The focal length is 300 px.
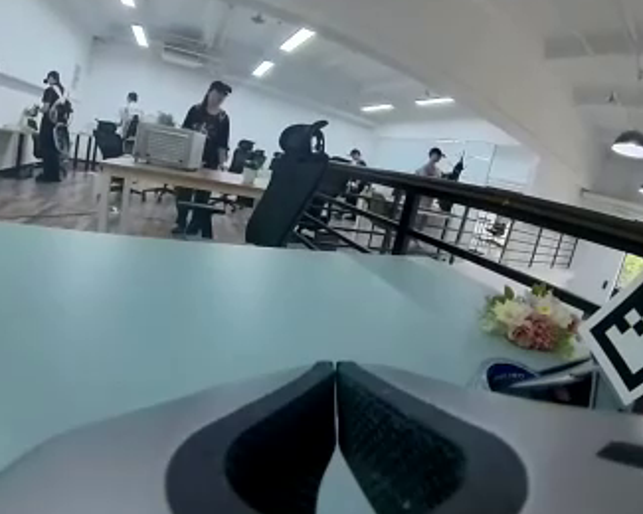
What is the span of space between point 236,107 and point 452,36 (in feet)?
12.74

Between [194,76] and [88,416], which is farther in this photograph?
[194,76]

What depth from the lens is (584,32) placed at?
2.46 meters

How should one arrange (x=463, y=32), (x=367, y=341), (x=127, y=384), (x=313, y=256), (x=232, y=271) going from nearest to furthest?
(x=127, y=384) → (x=367, y=341) → (x=232, y=271) → (x=313, y=256) → (x=463, y=32)

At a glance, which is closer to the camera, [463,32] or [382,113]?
[463,32]

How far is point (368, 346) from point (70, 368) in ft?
1.00

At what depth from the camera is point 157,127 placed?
1.71 metres

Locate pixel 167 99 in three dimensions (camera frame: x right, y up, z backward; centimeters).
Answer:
(-300.8, 296.8, -492.7)

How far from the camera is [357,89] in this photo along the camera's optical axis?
16.472ft

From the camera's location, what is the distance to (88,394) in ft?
0.61

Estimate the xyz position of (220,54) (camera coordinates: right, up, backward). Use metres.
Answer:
(-1.938, 3.775, -4.728)

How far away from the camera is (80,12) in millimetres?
3474

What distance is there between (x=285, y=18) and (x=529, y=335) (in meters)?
2.70

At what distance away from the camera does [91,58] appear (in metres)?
4.14

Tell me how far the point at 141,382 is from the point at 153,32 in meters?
6.46

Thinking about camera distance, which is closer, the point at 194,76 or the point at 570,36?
the point at 570,36

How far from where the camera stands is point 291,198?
118.7cm

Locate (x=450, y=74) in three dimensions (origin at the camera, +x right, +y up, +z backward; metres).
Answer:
(1.379, 1.935, -2.681)

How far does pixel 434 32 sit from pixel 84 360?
3509 mm

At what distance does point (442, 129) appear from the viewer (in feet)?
15.43

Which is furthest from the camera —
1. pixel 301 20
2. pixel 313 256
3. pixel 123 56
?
pixel 123 56

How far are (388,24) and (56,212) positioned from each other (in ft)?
12.74

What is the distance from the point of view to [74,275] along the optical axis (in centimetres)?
32.8
